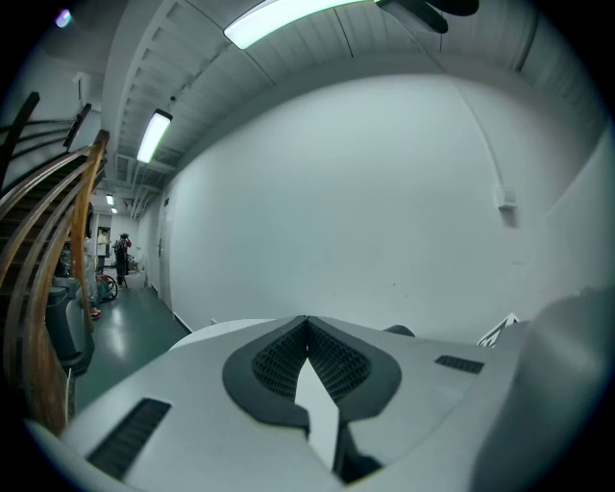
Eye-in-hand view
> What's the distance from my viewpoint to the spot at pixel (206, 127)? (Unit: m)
1.375 metres
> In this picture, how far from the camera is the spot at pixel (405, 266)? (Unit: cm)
51.0 centimetres
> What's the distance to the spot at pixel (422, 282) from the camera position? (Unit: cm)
47.7 centimetres
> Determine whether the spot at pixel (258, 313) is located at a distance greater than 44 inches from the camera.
no
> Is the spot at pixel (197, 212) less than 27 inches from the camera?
no
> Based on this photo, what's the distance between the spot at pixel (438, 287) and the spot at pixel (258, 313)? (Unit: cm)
92.9 centimetres
